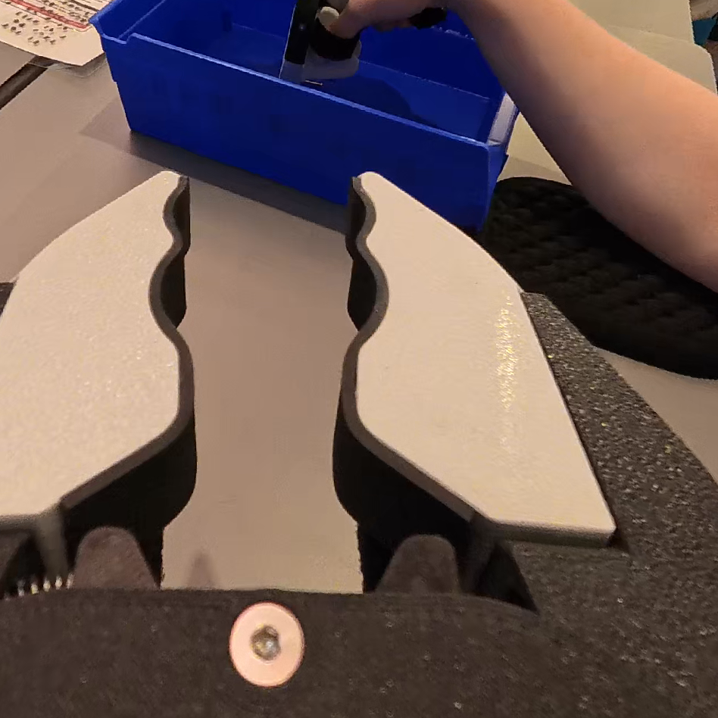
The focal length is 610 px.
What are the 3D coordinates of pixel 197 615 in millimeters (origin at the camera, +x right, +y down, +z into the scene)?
(-14, 20, 56)

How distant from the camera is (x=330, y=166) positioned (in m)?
0.41

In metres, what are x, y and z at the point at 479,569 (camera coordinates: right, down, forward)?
(0.012, 0.021, 0.073)

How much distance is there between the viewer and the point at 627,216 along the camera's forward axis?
1.344 feet

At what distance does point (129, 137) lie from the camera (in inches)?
17.53

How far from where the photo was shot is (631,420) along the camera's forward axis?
0.273ft

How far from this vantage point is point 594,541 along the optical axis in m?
0.07

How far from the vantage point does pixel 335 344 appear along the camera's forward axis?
38.8cm

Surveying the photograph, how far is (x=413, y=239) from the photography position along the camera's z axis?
106 millimetres

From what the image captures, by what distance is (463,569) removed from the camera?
0.243 ft

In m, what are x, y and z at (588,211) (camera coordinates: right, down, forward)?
(0.161, -0.110, 0.451)

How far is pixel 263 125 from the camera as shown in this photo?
38.9cm
